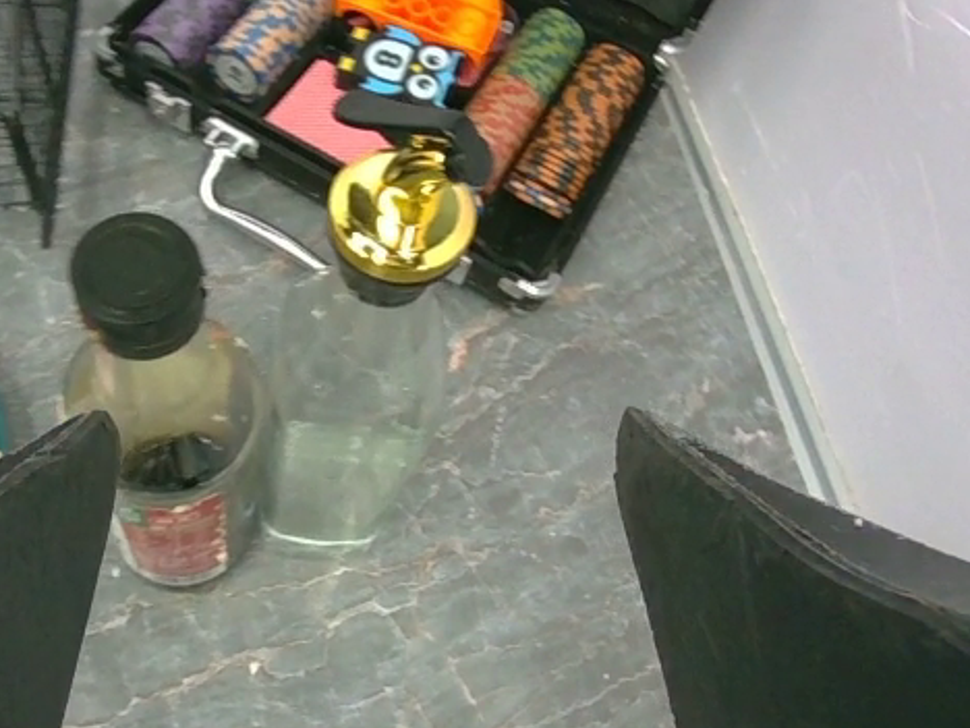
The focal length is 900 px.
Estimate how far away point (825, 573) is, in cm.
8.1
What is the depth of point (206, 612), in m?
0.415
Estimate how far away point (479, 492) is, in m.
0.459
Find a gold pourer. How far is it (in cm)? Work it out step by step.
Position in the image: (405, 214)
Endpoints: (335, 180), (477, 210)
Apparent span = √((477 - 335)² + (210 - 180)²) = 145 px
True span ≈ 3.4 cm
Depth = focal length × true span / apparent span = 900 × 3.4 / 145 = 21.1 cm
